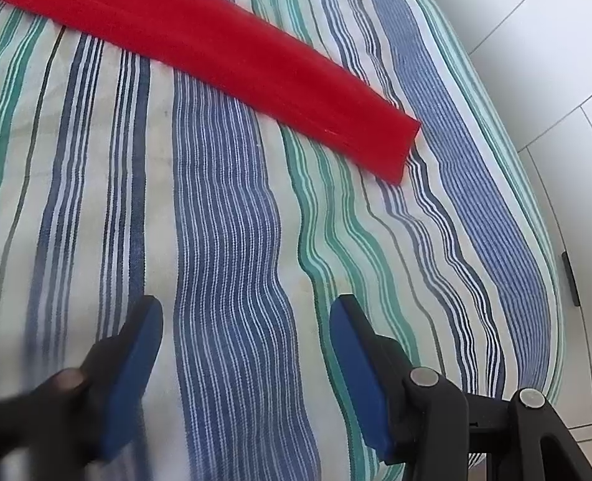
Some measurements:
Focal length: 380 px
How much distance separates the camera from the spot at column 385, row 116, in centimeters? about 25.2 centimeters
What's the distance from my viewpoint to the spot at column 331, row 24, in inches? about 11.3 inches
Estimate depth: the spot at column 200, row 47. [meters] about 0.204 meters
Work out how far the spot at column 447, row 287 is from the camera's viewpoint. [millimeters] about 207 millimeters
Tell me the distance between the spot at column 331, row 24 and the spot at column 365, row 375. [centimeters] about 29.3 centimeters
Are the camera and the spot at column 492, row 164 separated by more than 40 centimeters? no
